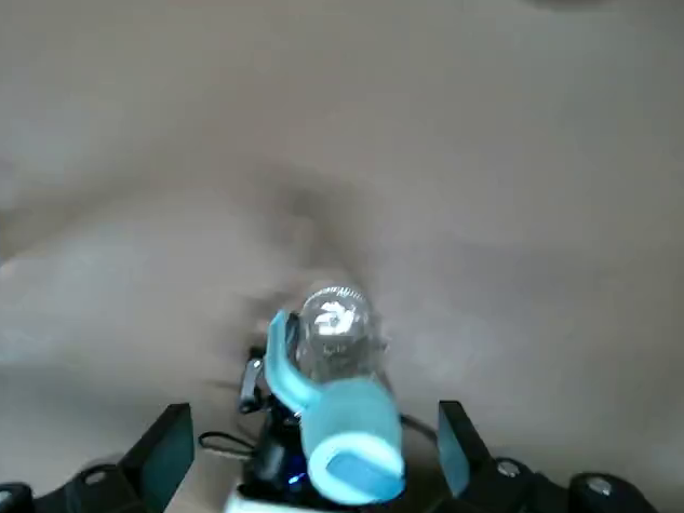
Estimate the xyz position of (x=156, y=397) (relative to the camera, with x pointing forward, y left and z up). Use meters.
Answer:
(0.473, 0.212, -0.162)

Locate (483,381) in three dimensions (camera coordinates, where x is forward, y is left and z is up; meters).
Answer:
(0.459, -0.156, -0.138)

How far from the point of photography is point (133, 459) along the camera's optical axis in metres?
0.107

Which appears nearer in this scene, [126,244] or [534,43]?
[534,43]

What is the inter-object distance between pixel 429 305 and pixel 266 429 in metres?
0.198

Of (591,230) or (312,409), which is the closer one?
(312,409)

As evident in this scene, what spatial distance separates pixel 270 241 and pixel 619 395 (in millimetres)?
419

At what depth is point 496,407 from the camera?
0.470 metres

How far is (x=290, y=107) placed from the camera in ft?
1.227

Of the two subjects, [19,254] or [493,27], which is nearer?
[493,27]

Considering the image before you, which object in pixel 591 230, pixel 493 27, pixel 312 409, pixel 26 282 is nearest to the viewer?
pixel 312 409

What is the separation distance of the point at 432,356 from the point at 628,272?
0.213 metres

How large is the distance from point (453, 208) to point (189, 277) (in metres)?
0.271

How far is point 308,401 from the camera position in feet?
0.899

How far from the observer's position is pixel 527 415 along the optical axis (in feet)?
1.549

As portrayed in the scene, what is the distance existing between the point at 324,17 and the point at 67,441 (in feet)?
1.788

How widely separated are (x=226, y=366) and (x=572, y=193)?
394 millimetres

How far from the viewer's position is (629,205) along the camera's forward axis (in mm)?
396

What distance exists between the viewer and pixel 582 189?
0.392 meters

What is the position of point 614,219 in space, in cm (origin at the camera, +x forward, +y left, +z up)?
(40.0, -26.2, 3.5)

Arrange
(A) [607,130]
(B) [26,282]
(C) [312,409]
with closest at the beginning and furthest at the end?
(C) [312,409] → (A) [607,130] → (B) [26,282]

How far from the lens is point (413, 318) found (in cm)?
43.6

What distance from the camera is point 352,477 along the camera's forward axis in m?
0.243
